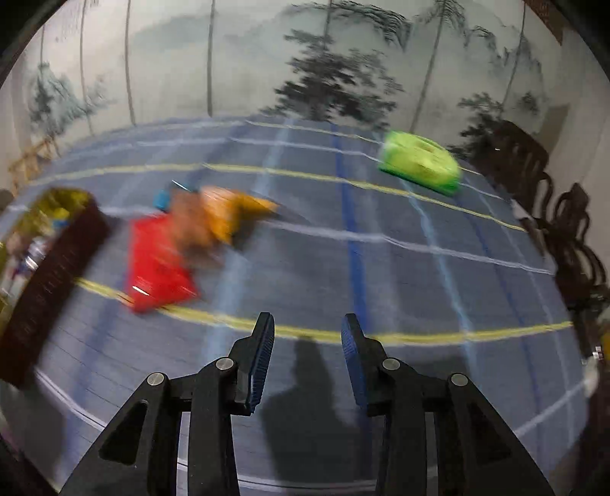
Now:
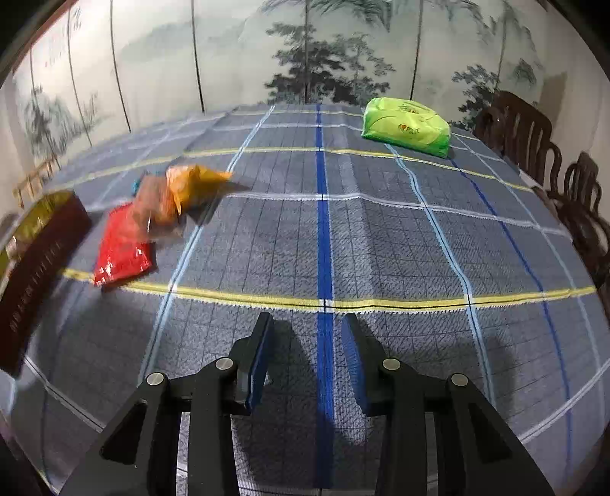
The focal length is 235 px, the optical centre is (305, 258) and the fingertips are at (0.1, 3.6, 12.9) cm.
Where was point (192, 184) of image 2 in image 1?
[240, 214]
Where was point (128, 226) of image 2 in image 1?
[163, 246]
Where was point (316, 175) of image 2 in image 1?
[342, 210]
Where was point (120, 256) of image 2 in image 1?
[157, 279]
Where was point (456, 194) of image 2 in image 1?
[459, 236]
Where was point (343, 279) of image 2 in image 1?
[372, 316]
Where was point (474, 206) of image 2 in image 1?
[473, 249]
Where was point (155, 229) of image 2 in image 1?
[196, 254]
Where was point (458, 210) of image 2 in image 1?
[460, 252]
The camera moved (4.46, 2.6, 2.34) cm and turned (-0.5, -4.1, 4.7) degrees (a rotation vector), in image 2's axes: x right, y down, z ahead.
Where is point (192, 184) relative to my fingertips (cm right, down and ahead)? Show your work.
Same point in image 1: (240, 214)
Lens distortion: too large to triangulate
Estimated depth ≈ 17.8 cm
Right of the camera ≈ -9.7 cm
Down from the camera ≈ -6.3 cm
Offset = (right, down, depth) - fingertips = (-9.7, -6.3, 17.8) - (0.1, 3.6, 12.9) = (-9.8, -9.9, 4.9) cm
Between the fingers? no
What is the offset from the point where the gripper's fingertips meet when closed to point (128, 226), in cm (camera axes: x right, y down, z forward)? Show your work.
Same point in image 1: (163, 246)
Lens distortion: too large to triangulate
Estimated depth ≈ 16.8 cm
Right of the camera ≈ -16.2 cm
Down from the camera ≈ -2.9 cm
Offset = (right, down, depth) - fingertips = (-16.2, -2.9, 16.8) - (0.1, 3.6, 12.9) = (-16.3, -6.5, 3.9) cm
Between the fingers? no
